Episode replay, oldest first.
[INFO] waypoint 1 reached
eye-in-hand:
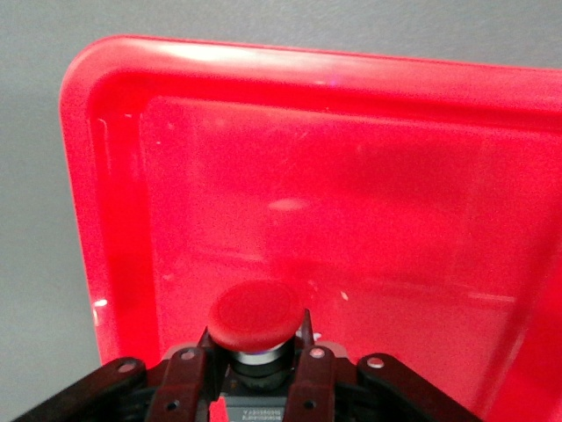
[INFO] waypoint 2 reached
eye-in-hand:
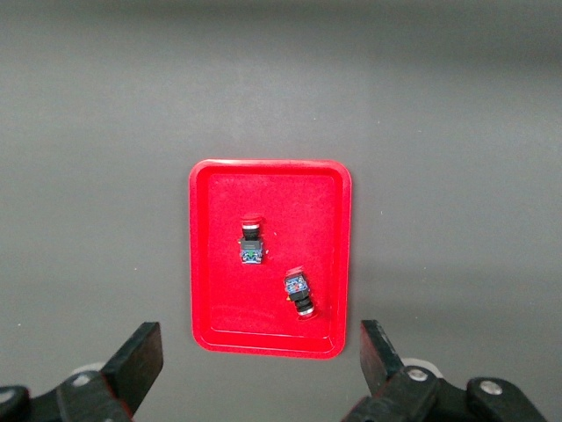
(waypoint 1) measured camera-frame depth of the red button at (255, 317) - 13.0 cm
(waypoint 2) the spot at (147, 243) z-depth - 61.4 cm
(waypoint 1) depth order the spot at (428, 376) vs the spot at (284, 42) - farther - the spot at (428, 376)
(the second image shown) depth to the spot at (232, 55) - 55.7 cm
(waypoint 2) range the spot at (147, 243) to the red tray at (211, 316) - 17.5 cm
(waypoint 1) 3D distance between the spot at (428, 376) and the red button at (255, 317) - 13.9 cm
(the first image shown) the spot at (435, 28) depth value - 14.0 cm
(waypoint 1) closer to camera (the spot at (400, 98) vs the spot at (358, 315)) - the spot at (400, 98)
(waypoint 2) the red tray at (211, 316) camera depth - 61.8 cm
